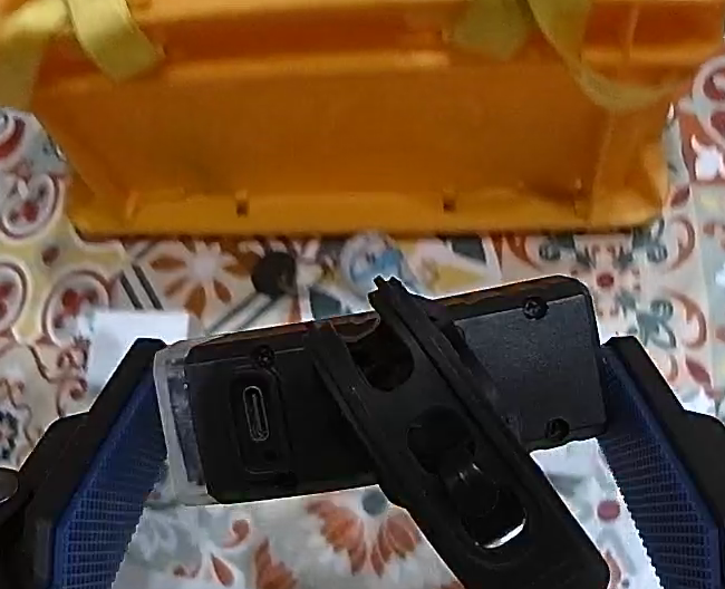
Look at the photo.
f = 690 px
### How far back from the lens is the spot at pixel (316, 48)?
The spot at pixel (316, 48) sits about 21.0 cm away.

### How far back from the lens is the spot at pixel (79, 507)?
The spot at pixel (79, 507) sits about 8.2 cm away.

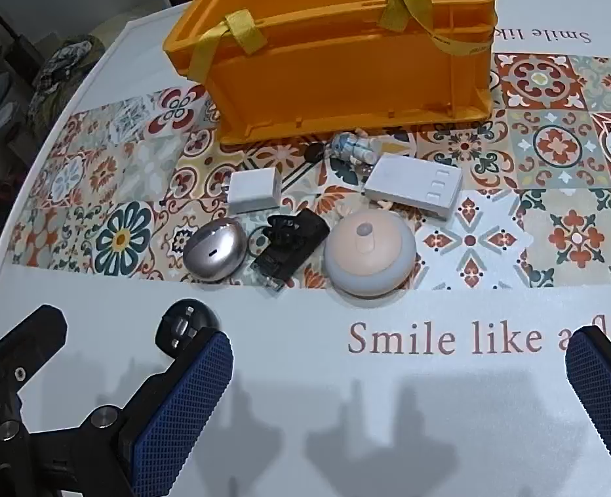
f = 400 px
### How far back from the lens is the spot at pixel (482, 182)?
The spot at pixel (482, 182) sits about 32.9 cm away.

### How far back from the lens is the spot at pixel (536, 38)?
The spot at pixel (536, 38) sits about 39.4 cm away.

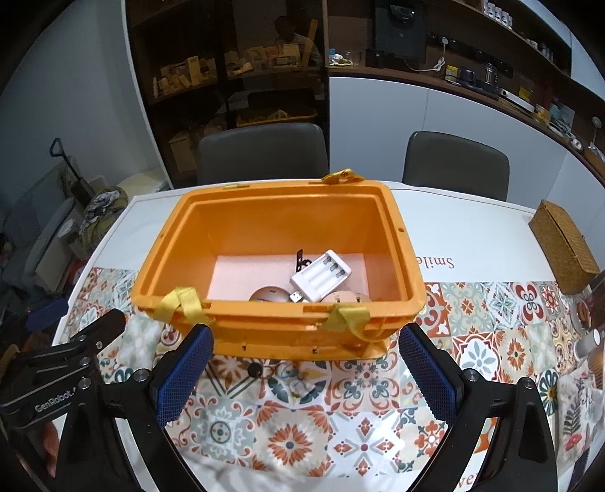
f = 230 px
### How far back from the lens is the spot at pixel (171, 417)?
The spot at pixel (171, 417) sits about 6.1 cm away.

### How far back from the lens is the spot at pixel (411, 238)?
The spot at pixel (411, 238) sits about 42.5 cm away.

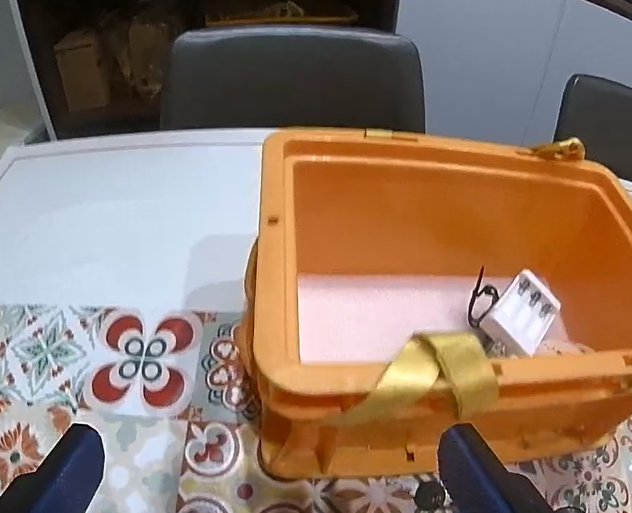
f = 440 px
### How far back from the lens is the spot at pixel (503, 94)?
The spot at pixel (503, 94) sits about 94.5 cm away.

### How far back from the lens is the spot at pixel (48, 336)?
The spot at pixel (48, 336) sits about 33.4 cm away.

